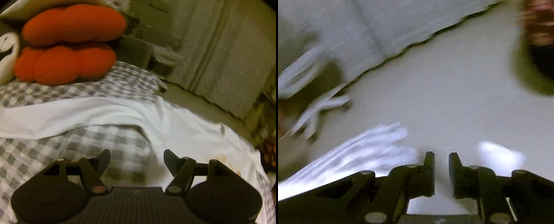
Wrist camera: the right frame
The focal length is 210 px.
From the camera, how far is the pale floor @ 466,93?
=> About 1.025 meters.
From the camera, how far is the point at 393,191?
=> About 0.076 meters.
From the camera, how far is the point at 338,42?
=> About 1.582 meters.
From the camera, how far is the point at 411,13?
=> About 1.570 meters.
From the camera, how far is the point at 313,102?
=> About 1.503 meters.
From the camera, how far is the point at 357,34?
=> About 1.577 meters.
